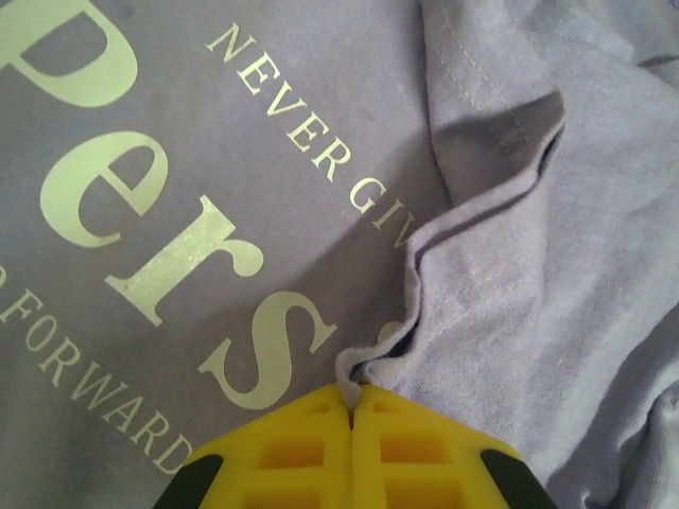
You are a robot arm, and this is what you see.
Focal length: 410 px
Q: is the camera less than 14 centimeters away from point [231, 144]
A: Yes.
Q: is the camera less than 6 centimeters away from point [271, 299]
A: No.
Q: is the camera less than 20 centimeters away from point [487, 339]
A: Yes.
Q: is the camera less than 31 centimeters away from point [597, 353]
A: Yes.
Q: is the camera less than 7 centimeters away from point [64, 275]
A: No.
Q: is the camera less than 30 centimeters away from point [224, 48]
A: Yes.
